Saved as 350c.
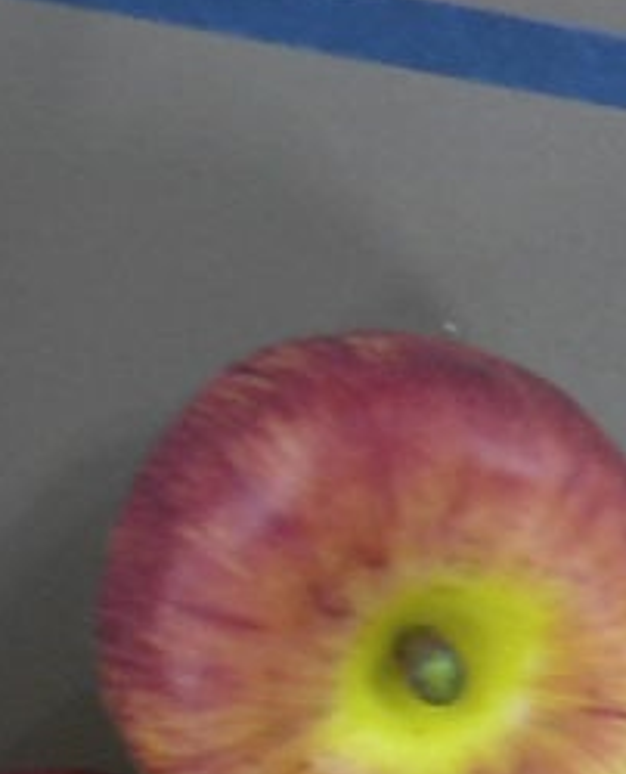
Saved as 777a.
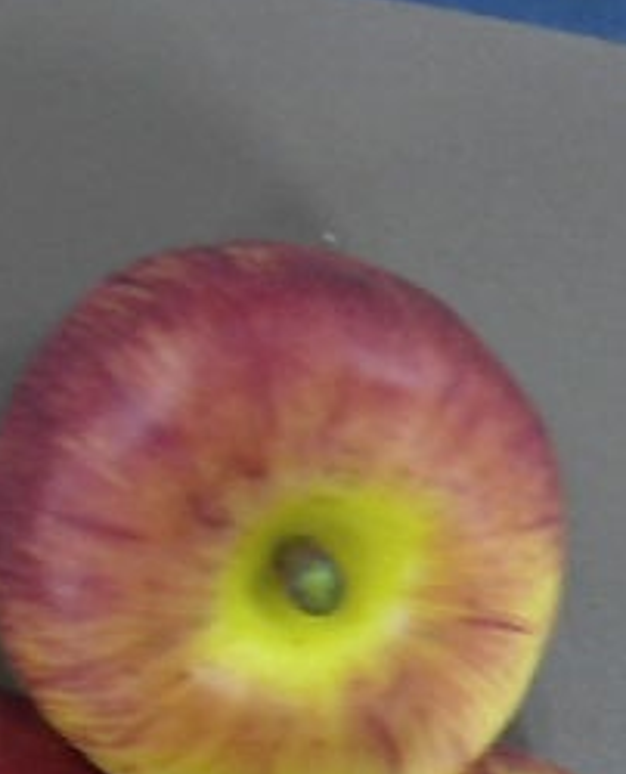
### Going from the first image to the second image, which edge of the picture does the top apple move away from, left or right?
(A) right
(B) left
A

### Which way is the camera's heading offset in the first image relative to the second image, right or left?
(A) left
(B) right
A

